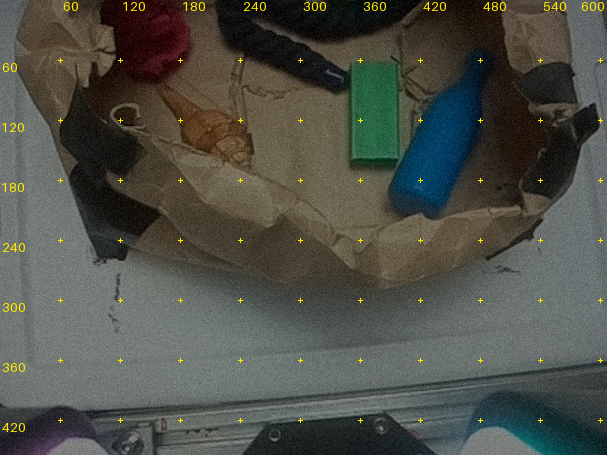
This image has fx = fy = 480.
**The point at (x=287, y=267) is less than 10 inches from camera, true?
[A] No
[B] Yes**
[B] Yes

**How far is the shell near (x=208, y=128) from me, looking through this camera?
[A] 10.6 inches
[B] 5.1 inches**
[A] 10.6 inches

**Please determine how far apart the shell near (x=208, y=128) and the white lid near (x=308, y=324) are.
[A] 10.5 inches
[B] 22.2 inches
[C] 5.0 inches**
[C] 5.0 inches

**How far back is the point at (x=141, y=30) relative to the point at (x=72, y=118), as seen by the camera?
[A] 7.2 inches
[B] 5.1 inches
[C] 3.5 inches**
[C] 3.5 inches

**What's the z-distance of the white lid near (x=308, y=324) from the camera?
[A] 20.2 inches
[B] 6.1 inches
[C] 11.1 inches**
[C] 11.1 inches

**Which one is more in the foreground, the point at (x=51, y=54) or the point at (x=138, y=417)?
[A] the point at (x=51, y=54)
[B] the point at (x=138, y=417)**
[A] the point at (x=51, y=54)

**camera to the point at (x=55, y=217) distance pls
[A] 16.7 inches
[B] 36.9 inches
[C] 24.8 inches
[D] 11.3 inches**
[D] 11.3 inches

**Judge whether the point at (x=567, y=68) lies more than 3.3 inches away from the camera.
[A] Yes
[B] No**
[A] Yes

